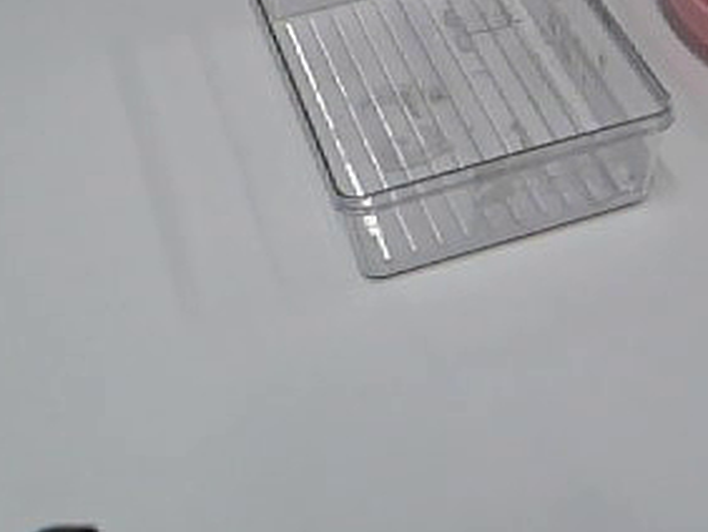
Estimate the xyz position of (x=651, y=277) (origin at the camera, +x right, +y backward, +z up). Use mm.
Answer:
(114, -464, -4)

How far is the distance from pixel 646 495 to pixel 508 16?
26.3cm

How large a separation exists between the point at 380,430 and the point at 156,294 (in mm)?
110

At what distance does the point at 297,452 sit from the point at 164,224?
0.127 m

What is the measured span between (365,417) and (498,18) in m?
0.230

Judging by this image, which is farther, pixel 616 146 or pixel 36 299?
pixel 36 299

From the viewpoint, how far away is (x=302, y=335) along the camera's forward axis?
18.28 inches

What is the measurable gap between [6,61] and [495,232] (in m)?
0.253

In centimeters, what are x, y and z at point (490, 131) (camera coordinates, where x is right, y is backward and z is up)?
(5.8, -52.7, 5.8)

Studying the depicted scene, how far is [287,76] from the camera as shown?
497mm

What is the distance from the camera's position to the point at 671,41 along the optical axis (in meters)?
0.556

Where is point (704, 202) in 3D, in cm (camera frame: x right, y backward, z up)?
(14.1, -48.7, 2.6)

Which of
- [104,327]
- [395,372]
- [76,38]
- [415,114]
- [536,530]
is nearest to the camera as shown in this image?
[536,530]

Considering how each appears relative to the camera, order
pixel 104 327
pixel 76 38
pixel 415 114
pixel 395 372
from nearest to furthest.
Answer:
pixel 395 372 → pixel 104 327 → pixel 415 114 → pixel 76 38

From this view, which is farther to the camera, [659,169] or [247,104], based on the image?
[247,104]

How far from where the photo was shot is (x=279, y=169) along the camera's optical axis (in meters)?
0.525

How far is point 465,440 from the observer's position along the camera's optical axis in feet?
1.393

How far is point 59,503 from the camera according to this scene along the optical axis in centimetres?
42.7

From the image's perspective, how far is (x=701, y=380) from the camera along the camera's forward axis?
430mm

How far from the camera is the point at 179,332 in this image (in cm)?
47.2

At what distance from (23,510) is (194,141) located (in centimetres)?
18.2

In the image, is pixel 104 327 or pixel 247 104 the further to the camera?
pixel 247 104

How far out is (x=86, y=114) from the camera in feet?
1.837
